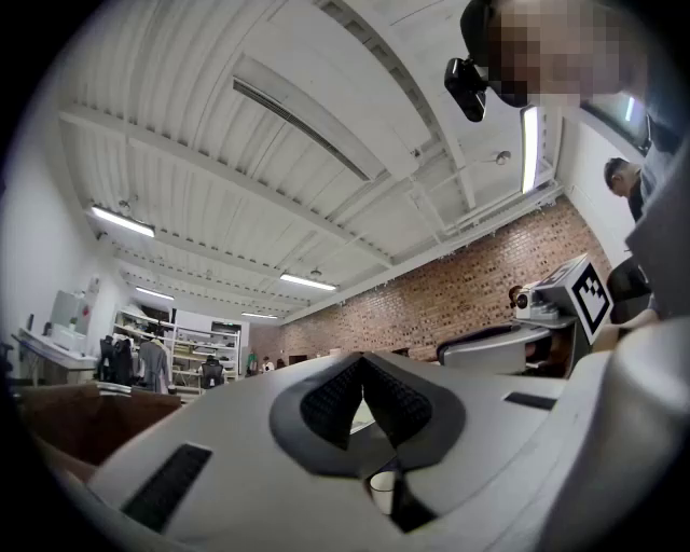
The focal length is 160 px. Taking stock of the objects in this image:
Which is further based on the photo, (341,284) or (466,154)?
(341,284)

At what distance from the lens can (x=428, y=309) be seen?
248.3 cm

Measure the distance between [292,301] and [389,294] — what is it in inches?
103.76

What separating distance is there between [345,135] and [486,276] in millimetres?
2499

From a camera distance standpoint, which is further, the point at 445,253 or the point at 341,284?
the point at 341,284

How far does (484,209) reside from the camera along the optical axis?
1.883 meters

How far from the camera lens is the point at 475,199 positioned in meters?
1.880

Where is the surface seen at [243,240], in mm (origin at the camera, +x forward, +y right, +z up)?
(2236, -1663, 513)

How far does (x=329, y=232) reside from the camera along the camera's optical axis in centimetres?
210.6

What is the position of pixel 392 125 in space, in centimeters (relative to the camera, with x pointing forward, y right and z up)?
(92.2, 31.0, 108.4)

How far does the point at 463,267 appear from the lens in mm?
2258

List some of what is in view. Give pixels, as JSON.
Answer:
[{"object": "white cup", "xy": [384, 490]}]

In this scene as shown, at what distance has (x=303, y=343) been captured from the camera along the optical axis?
4.131 metres

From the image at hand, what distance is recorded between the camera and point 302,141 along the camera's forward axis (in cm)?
119.6

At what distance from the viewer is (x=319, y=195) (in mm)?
1767

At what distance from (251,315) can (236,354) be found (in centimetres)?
121.3

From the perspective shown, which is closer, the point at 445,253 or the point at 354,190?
the point at 354,190

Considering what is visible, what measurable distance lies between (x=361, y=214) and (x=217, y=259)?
246.0 cm
